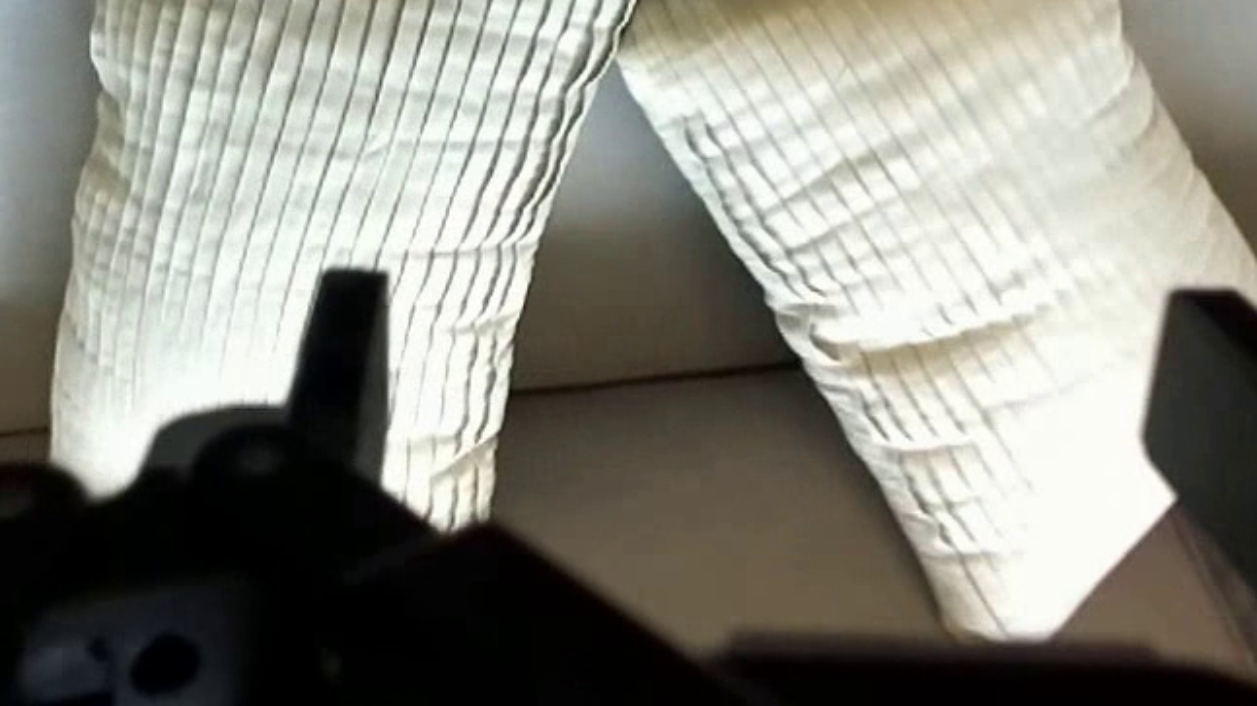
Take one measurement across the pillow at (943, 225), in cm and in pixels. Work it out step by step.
Actual size ≈ 22.4 cm
Edges: (779, 323), (1156, 100)
Size in the image = sqrt((1156 - 779)^2 + (323 - 100)^2) = 438 px
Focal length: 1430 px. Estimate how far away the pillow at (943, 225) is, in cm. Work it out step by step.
Distance = focal length * actual size / size in the image = 1430 * 22.4 / 438 = 73.1 cm
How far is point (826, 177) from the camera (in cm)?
71.1
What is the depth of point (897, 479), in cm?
77.8
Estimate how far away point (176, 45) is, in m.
0.688
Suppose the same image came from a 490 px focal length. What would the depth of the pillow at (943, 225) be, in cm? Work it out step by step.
Distance = focal length * actual size / size in the image = 490 * 22.4 / 438 = 25.1 cm
